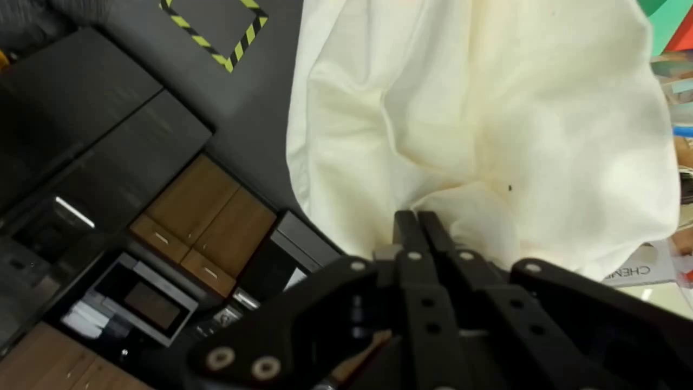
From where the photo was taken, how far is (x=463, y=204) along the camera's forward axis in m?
0.162

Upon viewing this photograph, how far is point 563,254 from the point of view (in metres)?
0.171

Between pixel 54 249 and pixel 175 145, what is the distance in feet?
2.802

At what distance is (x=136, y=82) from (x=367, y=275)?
2669mm

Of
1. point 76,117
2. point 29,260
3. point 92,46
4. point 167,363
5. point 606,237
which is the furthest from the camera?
point 167,363

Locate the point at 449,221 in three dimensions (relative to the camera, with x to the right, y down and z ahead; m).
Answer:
(0.042, 0.011, 0.161)

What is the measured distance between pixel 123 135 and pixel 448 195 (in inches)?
94.84

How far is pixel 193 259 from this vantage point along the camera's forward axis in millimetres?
2376

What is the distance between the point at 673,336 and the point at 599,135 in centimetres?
10.1

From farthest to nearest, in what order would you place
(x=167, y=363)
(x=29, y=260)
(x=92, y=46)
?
(x=167, y=363)
(x=92, y=46)
(x=29, y=260)

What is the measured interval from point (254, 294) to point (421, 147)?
2515 mm

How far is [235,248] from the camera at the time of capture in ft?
8.466

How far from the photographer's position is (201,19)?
2.090m

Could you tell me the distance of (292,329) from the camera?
0.091 metres

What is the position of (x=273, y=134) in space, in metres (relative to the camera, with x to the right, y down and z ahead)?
(-0.463, -0.387, 2.516)

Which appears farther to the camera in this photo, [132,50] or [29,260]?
[132,50]

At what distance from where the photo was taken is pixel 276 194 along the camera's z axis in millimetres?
2914

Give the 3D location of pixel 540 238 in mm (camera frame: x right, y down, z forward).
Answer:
(84, 19, 172)

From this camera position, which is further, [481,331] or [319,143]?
[319,143]

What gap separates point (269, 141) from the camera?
8.455 ft

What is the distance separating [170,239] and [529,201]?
8.054 ft

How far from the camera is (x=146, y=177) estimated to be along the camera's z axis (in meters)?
2.197

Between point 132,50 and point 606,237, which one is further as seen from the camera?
point 132,50
